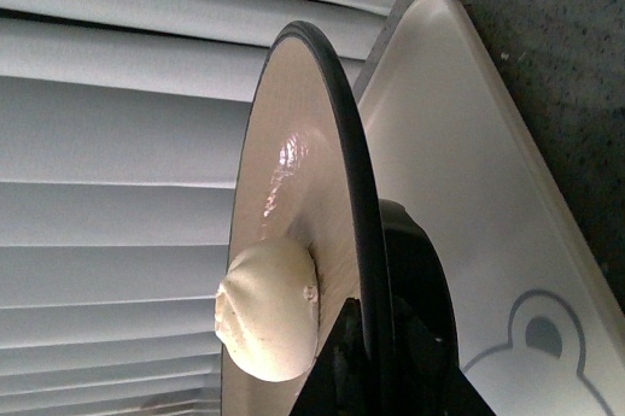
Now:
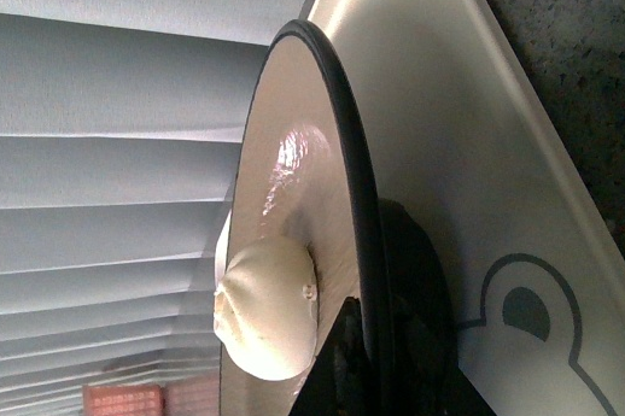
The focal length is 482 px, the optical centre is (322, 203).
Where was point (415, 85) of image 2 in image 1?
[454, 154]
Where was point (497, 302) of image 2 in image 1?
[521, 328]
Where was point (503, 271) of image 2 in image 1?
[526, 303]
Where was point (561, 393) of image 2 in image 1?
[571, 400]
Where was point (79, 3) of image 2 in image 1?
[175, 79]
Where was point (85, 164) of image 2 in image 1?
[156, 209]
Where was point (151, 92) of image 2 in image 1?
[221, 148]
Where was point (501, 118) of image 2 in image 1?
[522, 184]
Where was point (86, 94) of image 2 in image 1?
[168, 150]
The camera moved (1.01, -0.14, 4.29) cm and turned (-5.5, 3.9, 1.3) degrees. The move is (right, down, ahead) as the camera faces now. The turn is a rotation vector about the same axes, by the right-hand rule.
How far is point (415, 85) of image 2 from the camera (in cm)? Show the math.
In image 1: (454, 154)
Lens distortion: small
Without the rotation = (454, 154) rotated by (5.5, -3.9, -1.3) degrees = (419, 105)
Disparity in y = 105 − 85 = 20 px
Pixels from centre = 105 − 203 = -98 px
Depth = (focal length × move down − pixels from centre × move ahead) / disparity = (482 × (-0.14) − (-98) × 4.29) / 20 = (-67.48 − (-420.42)) / 20 = 352.94 / 20 = 17.6 cm
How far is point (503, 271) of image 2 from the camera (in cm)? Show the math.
In image 1: (526, 303)
Lens distortion: small
Without the rotation = (526, 303) rotated by (5.5, -3.9, -1.3) degrees = (487, 250)
Disparity in y = 250 − 271 = -21 px
Pixels from centre = 250 − 203 = 47 px
Depth = (focal length × move down − pixels from centre × move ahead) / disparity = (482 × (-0.14) − 47 × 4.29) / (-21) = (-67.48 − 201.63) / (-21) = -269.11 / (-21) = 12.8 cm
